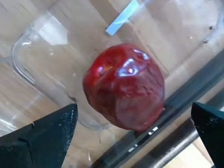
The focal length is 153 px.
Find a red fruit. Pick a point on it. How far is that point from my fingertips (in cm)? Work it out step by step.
Where the fingertips would meet: pixel (135, 109), depth ≈ 10.9 cm
Red fruit: pixel (124, 86), depth ≈ 11.7 cm
Ahead = object depth - fingertip depth = 11.7 - 10.9 = 0.8 cm
Right of the fingertips ≈ -0.8 cm
Down from the fingertips ≈ -1.6 cm
Distance = sqrt(ahead^2 + right^2 + down^2) = sqrt(0.8^2 + (-0.8)^2 + (-1.6)^2) = 2.0 cm
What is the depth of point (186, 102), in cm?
20.4
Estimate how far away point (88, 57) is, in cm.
17.1
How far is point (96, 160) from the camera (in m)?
0.221
